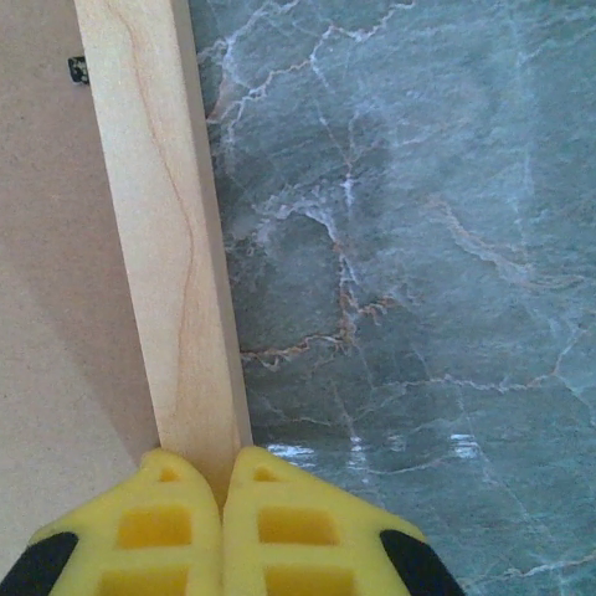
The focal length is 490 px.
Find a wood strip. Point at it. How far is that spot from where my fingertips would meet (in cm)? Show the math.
Where the fingertips would meet: pixel (228, 476), depth ≈ 9.3 cm
Wood strip: pixel (137, 40), depth ≈ 7.4 cm
Forward = object depth - fingertip depth = 7.4 - 9.3 = -1.9 cm
Right of the fingertips ≈ -1.4 cm
Down from the fingertips ≈ -7.4 cm
Total distance = √(forward² + right² + down²) = √((-1.9)² + (-1.4)² + (-7.4)²) = 7.8 cm
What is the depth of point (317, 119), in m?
0.09
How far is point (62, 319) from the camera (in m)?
0.10
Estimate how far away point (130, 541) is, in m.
0.07
